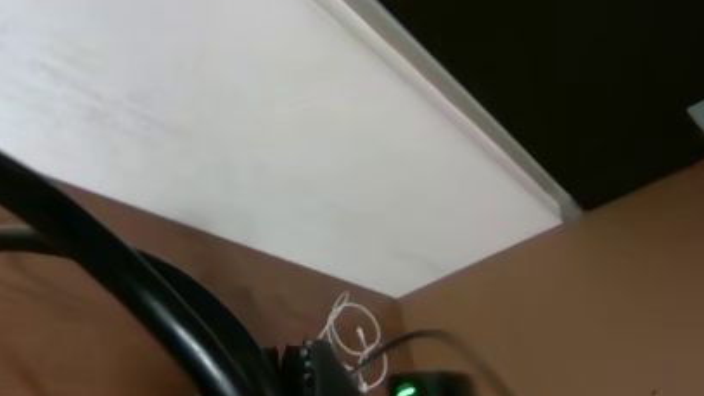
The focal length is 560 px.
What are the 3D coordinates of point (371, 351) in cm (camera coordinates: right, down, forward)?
(2.9, 26.7, 100.1)

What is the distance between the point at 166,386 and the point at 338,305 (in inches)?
16.64

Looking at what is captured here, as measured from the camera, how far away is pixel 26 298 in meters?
0.506

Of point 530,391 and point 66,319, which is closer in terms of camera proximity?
point 66,319

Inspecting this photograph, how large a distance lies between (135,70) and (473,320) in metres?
0.805

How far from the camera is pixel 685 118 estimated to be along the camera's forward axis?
0.990 meters

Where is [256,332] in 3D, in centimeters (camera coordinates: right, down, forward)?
(-13.2, 18.5, 76.9)

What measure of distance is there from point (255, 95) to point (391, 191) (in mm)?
300

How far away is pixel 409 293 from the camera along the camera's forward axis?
1180mm

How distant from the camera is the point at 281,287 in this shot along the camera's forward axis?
2.829 ft

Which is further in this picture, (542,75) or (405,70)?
(542,75)

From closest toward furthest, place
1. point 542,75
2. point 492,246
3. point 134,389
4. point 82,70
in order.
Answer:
point 82,70 < point 134,389 < point 542,75 < point 492,246

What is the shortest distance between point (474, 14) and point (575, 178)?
1.103 ft

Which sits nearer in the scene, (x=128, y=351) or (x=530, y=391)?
(x=128, y=351)

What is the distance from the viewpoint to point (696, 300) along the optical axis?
2.992ft

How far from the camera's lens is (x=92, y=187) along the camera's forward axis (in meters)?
0.627

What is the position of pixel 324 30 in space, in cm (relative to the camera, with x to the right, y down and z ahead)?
(-2.7, -15.7, 52.2)

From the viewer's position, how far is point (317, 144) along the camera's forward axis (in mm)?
670

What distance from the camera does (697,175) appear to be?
96.4 centimetres

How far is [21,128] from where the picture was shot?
517 millimetres

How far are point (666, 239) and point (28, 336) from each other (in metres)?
0.923

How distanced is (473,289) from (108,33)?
33.24 inches

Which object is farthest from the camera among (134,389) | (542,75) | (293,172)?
(542,75)
